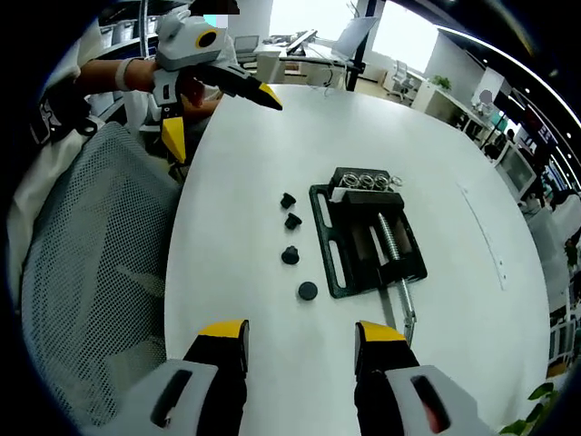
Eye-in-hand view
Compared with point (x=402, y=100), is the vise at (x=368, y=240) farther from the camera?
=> no
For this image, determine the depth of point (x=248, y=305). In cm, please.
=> 17.6 cm
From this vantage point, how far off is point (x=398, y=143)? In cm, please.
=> 37.8 cm
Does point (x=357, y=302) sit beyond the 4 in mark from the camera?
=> yes
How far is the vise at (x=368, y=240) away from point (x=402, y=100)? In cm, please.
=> 488.4 cm
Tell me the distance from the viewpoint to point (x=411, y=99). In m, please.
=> 3.125 m
